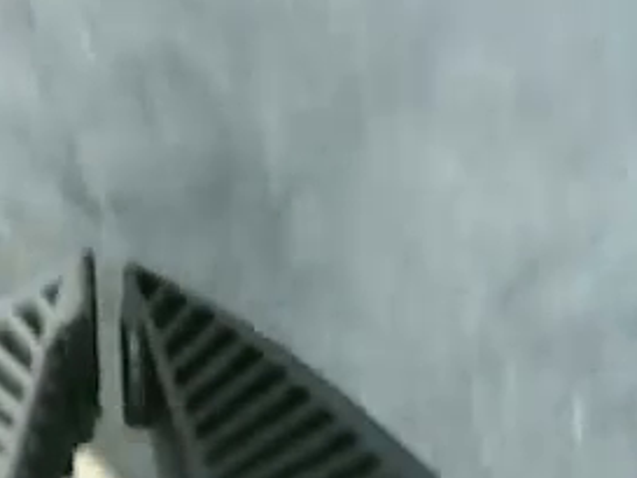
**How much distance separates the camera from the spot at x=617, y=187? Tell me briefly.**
Measured from the camera, the spot at x=617, y=187 is 226 mm away.

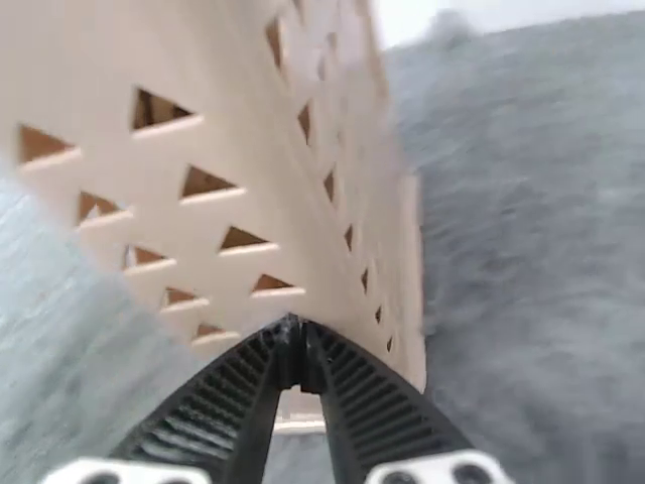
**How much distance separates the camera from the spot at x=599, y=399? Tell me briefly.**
Measured from the camera, the spot at x=599, y=399 is 145 mm away.

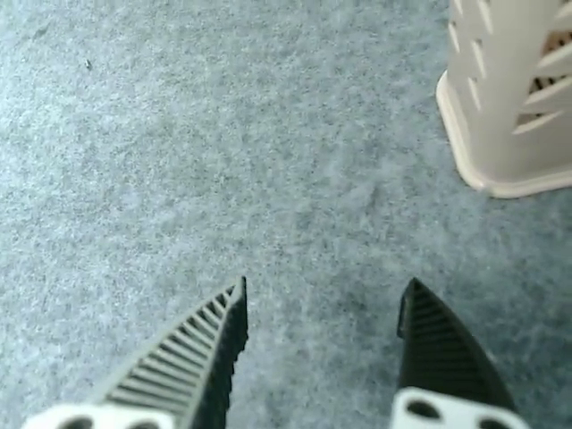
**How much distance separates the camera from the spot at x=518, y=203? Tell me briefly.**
Measured from the camera, the spot at x=518, y=203 is 156 mm away.

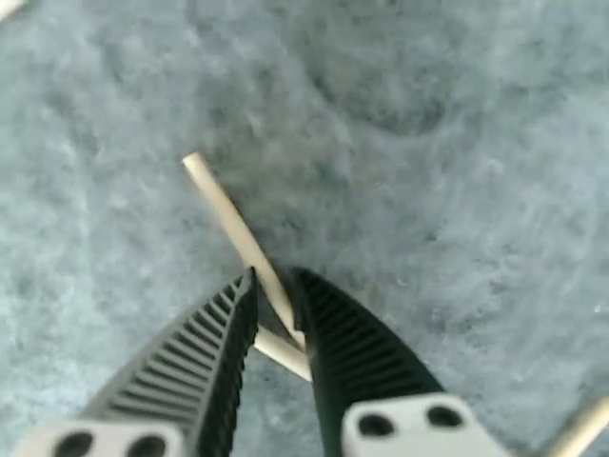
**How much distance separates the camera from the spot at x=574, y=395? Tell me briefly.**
Measured from the camera, the spot at x=574, y=395 is 132 mm away.

